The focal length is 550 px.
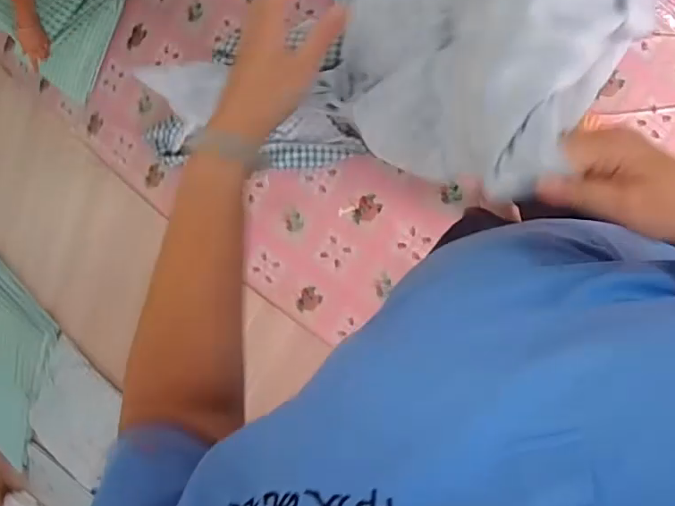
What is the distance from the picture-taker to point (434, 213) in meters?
1.324

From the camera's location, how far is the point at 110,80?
1.530m

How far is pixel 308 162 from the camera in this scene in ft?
4.544

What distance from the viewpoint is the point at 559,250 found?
0.375m

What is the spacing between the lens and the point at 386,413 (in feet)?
0.734

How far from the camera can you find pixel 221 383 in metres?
0.362
